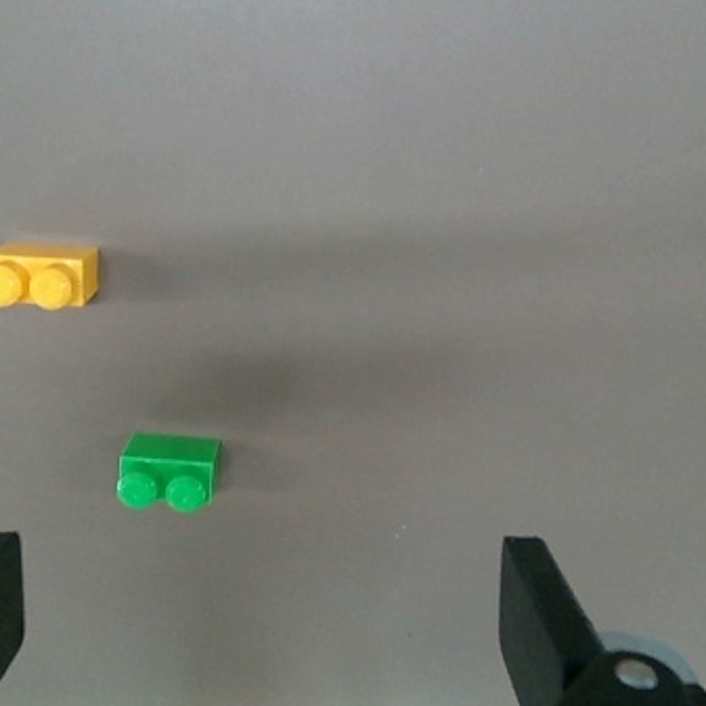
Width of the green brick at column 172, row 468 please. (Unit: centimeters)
The real width of the green brick at column 172, row 468 is roughly 4.5 centimeters.
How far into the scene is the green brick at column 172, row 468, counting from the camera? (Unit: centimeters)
Looking through the camera, the green brick at column 172, row 468 is about 54.4 centimeters away.
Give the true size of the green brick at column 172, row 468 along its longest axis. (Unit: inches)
Measured along its longest side, the green brick at column 172, row 468 is about 2.6 inches.
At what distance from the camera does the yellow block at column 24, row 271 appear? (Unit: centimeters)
From where the picture was taken, the yellow block at column 24, row 271 is about 50.6 centimeters away.
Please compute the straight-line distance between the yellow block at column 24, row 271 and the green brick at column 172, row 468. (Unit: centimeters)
The yellow block at column 24, row 271 and the green brick at column 172, row 468 sit about 16.3 centimeters from each other.
